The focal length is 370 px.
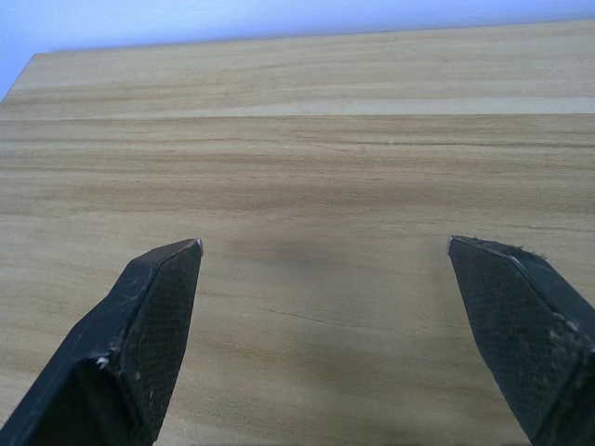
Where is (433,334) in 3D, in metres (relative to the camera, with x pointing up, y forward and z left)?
(-0.034, 0.109, -0.042)

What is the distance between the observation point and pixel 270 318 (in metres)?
0.12

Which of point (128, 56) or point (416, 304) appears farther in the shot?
point (128, 56)

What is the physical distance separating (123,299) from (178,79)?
17.4 centimetres

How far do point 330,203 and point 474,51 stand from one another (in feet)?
0.35

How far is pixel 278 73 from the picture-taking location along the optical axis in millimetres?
191

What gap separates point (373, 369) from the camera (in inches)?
4.26

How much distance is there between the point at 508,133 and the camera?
0.14m

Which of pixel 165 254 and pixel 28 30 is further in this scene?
pixel 28 30

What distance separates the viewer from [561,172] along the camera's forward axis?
13.1 centimetres

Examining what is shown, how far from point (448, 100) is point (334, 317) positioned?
4.24 inches

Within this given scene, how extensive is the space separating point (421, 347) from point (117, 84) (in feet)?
0.71

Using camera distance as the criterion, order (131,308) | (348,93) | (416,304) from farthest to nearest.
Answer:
1. (348,93)
2. (416,304)
3. (131,308)

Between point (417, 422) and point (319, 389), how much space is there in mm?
28

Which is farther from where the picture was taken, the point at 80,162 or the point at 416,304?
the point at 80,162

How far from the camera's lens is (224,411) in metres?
0.11

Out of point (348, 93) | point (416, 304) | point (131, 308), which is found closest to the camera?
point (131, 308)

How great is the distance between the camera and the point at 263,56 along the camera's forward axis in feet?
0.65

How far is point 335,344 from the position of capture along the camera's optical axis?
0.375 ft

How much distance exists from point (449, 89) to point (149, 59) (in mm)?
173

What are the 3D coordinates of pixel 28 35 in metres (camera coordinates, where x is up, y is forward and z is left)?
(0.112, 0.219, 0.160)

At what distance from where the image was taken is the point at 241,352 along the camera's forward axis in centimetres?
11.9

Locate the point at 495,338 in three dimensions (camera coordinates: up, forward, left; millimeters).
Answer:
(-25, 78, -43)
